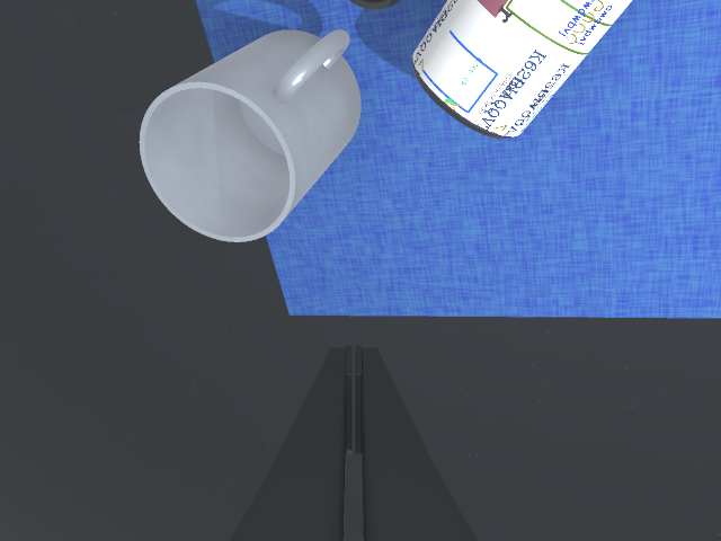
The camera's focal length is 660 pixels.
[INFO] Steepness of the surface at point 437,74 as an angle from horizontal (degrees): 32
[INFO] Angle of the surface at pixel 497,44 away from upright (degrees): 83
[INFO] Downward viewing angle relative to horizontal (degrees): 54
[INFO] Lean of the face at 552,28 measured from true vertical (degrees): 71
